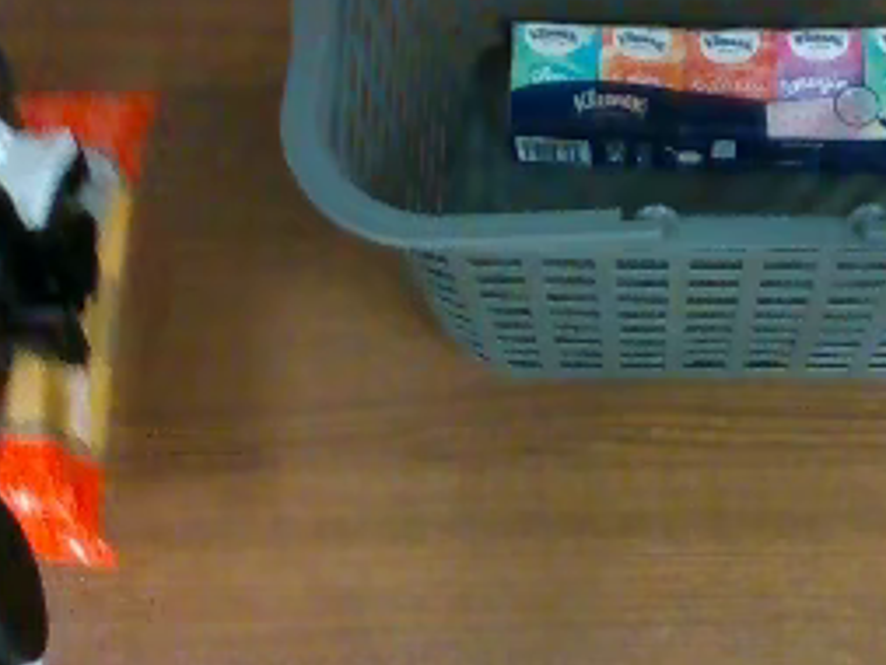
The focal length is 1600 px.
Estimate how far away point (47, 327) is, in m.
0.800
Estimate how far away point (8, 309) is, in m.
0.782
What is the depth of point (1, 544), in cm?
56.5
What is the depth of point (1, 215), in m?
0.754
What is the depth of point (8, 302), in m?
0.784
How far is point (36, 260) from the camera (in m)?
0.789
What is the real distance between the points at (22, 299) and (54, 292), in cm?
1.6
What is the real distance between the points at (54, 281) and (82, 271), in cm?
1.4
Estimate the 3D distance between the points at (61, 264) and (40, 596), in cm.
25.2
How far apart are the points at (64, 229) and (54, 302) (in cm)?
4.3
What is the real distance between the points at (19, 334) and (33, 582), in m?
0.248
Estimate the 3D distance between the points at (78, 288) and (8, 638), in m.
0.279
